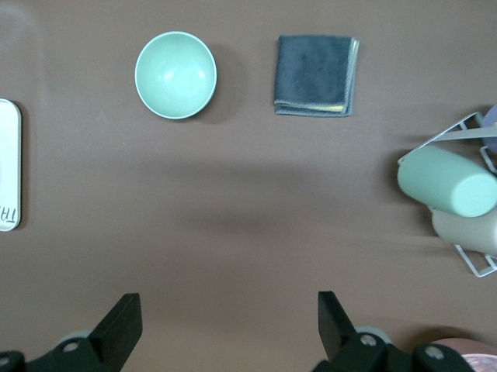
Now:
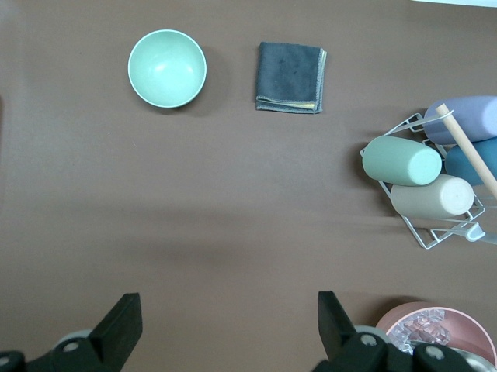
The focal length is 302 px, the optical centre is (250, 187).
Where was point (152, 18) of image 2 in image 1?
[161, 17]
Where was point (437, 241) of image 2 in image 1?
[493, 268]
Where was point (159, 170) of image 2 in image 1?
[174, 182]
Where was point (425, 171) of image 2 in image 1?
[474, 201]
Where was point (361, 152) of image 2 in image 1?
[399, 161]
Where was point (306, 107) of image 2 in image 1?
[333, 110]
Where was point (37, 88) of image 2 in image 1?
[56, 100]
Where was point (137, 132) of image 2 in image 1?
[151, 142]
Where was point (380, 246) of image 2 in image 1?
[419, 270]
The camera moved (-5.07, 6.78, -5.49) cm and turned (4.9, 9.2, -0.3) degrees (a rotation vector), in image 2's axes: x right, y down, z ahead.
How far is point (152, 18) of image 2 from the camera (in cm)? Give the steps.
Same point in image 1: (161, 17)
Lens distortion: small
Without the rotation = (161, 17) rotated by (-4.9, -9.2, 0.3) degrees = (111, 40)
Parallax in x = 111 − 152 = -41 px
Pixels from centre = 111 − 250 = -139 px
Depth = (focal length × move right − pixels from centre × move ahead) / parallax = (302 × (-5.07) − (-139) × (-5.49)) / (-41) = (-1531.14 − 763.11) / (-41) = -2294.25 / (-41) = 56.0 cm
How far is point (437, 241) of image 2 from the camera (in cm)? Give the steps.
Same point in image 1: (493, 268)
Lens distortion: small
Without the rotation = (493, 268) rotated by (-4.9, -9.2, 0.3) degrees = (426, 287)
Parallax in y = 287 − 241 = 46 px
Pixels from centre = 287 − 187 = 100 px
Depth = (focal length × move down − pixels from centre × move ahead) / parallax = (302 × 6.78 − 100 × (-5.49)) / 46 = (2047.56 − (-549)) / 46 = 2596.56 / 46 = 56.4 cm
